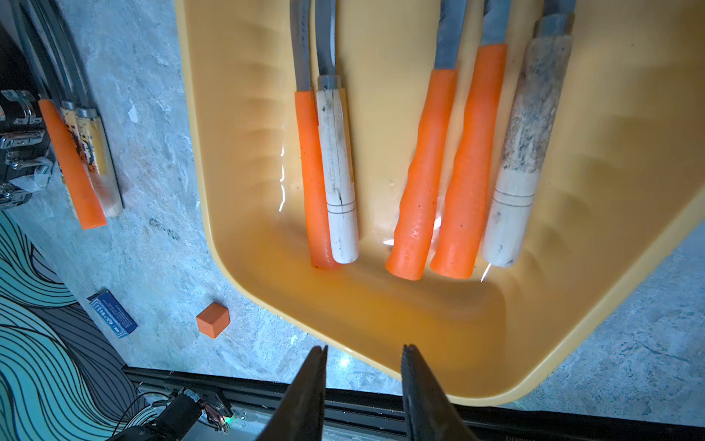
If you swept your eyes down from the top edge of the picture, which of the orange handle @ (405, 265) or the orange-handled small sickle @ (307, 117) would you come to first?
the orange-handled small sickle

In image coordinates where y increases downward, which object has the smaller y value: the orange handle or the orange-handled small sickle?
the orange-handled small sickle

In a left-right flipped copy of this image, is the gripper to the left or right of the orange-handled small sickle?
left

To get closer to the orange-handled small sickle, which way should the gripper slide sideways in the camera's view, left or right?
left

